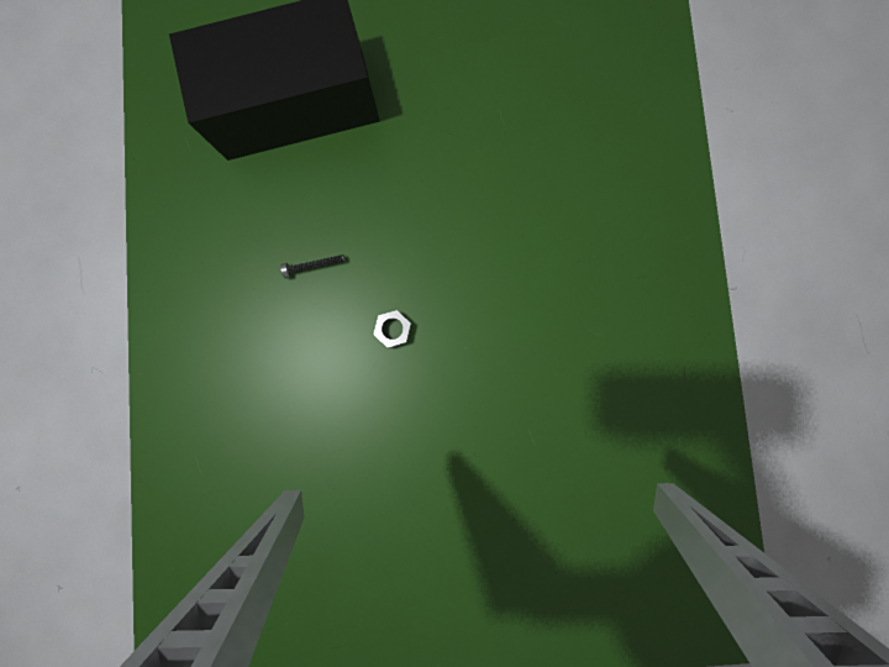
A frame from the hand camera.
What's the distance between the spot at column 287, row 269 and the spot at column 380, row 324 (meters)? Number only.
0.055
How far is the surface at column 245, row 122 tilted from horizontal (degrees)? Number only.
90
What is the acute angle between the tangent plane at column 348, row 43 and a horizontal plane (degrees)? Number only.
0
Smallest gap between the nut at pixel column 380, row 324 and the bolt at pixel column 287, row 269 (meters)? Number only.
0.033
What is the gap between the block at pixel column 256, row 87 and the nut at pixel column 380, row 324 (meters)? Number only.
0.100
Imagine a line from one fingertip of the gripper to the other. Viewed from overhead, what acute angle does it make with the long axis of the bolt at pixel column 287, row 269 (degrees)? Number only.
12
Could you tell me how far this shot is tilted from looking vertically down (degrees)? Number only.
5
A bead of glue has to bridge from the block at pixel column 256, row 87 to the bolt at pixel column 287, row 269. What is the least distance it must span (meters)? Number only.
0.062
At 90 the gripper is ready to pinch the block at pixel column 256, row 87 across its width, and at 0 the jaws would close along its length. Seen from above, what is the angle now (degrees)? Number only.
14
